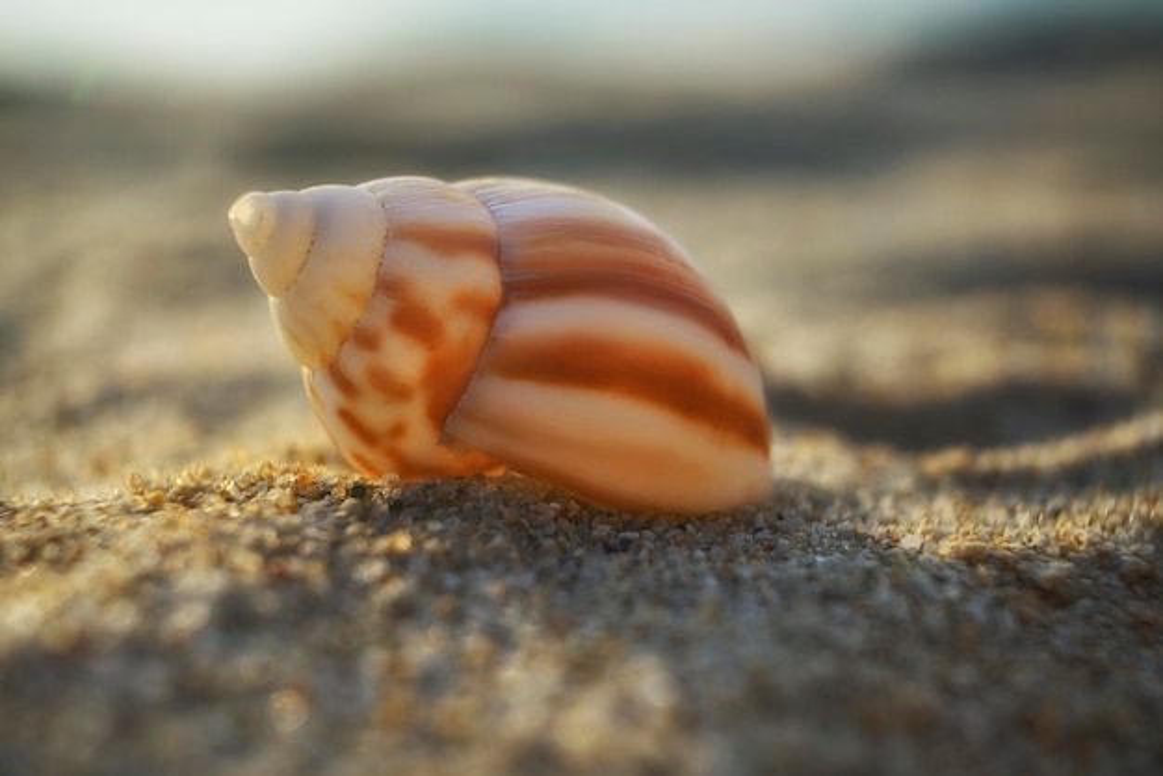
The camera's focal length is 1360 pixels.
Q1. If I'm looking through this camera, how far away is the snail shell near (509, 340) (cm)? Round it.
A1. 7 cm from the camera.

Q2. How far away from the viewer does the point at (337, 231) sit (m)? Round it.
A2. 0.07 m or so.

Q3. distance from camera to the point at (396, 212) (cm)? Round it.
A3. About 7 cm.

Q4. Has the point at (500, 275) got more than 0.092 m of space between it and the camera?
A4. No.

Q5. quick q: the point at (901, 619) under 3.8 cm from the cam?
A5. No.

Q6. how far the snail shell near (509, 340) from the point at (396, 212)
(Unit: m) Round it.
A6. My estimate is 0.01 m.

